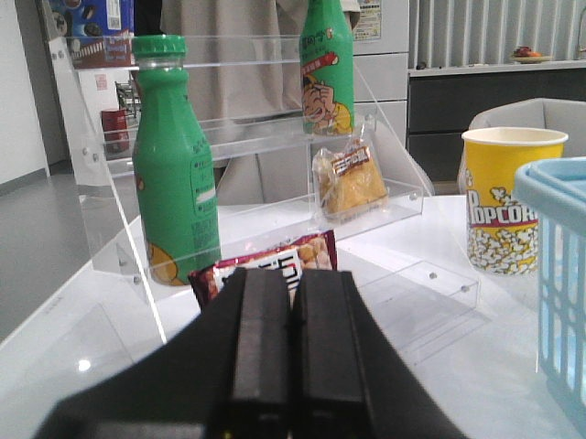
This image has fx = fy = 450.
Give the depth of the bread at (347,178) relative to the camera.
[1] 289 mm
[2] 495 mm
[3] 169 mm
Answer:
2
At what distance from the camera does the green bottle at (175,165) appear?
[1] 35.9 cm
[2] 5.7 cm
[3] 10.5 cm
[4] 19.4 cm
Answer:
1
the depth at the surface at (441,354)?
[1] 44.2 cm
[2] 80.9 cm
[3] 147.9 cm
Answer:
1
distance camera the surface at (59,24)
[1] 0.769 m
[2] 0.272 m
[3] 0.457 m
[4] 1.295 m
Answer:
3
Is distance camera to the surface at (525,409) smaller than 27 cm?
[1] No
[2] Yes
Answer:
1
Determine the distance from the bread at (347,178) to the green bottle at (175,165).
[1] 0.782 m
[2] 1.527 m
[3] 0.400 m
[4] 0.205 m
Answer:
4
